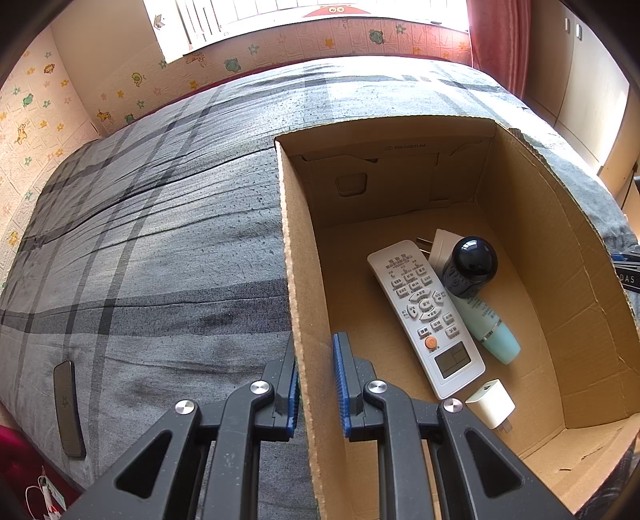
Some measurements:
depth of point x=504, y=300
0.182 meters.
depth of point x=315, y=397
0.084 meters.
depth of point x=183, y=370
0.199 meters.
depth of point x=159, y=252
0.287 meters.
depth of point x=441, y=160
0.196 meters.
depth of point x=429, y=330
0.169 meters.
